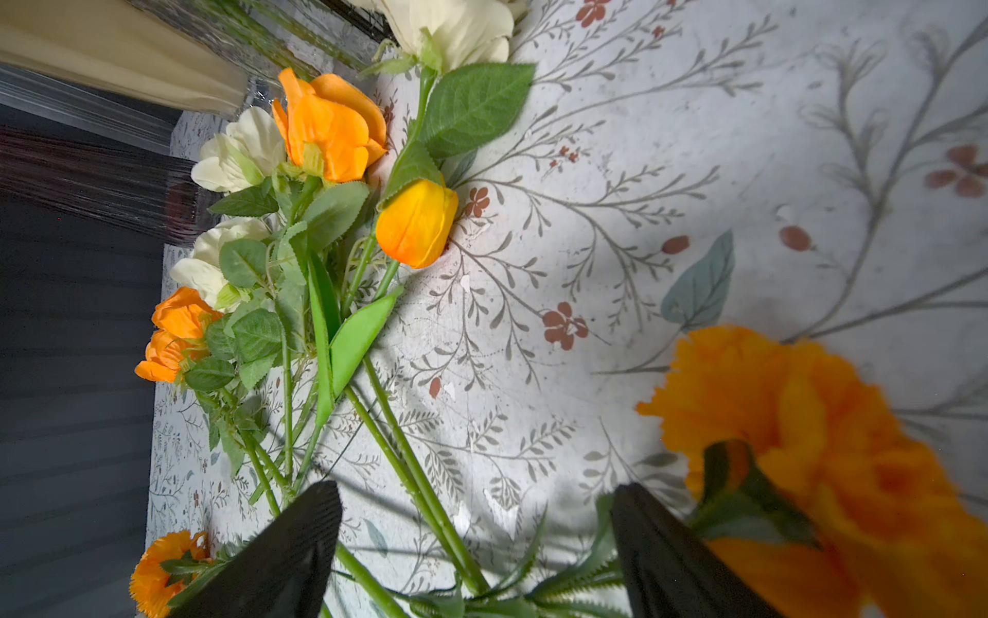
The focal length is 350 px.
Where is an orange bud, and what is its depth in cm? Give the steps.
Location: (417, 217)
Edge pixels: (384, 209), (447, 235)
Size in the image = √((447 - 384)² + (235 - 209)²) = 68 px
Physical size ≈ 3.3 cm
Distance from the camera = focal length × physical size / size in the image = 350 × 3.3 / 68 = 17.0 cm
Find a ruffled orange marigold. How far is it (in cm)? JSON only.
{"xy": [152, 595], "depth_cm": 32.0}
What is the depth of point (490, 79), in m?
0.166
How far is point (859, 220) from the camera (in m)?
0.096
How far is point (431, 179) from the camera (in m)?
0.150
